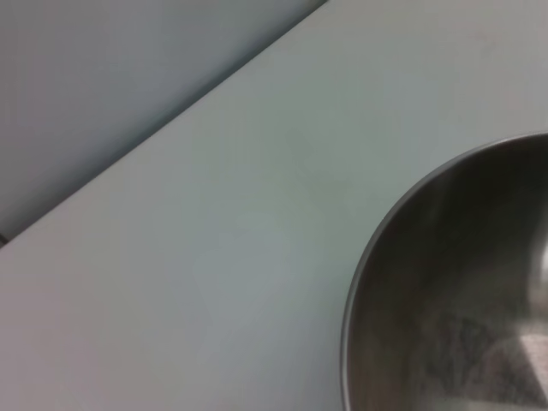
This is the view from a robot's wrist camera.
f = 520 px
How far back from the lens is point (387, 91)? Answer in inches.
14.8 in
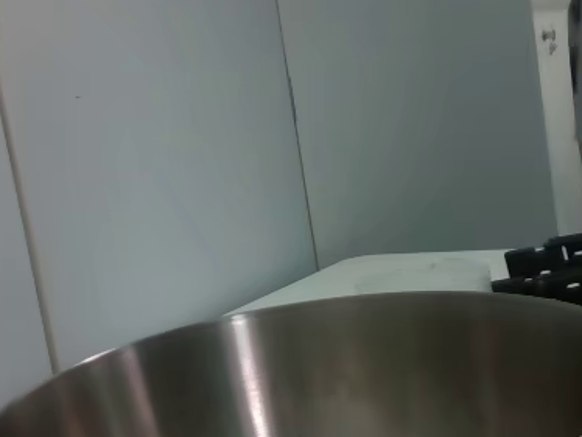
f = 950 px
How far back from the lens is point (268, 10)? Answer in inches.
37.7 in
